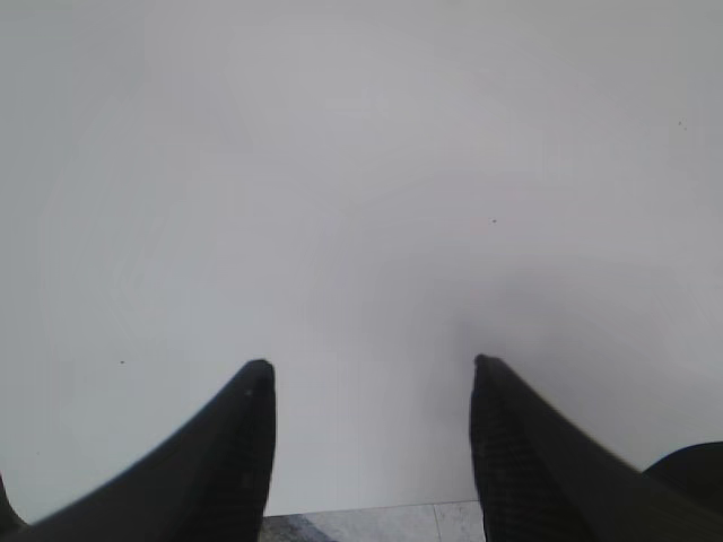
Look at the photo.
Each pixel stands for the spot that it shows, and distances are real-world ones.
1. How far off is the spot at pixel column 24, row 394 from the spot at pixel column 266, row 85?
26.0cm
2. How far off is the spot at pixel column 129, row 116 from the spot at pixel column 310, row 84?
11.2cm
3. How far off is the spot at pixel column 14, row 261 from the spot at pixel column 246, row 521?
33.5cm
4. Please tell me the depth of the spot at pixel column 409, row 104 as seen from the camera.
30.8cm
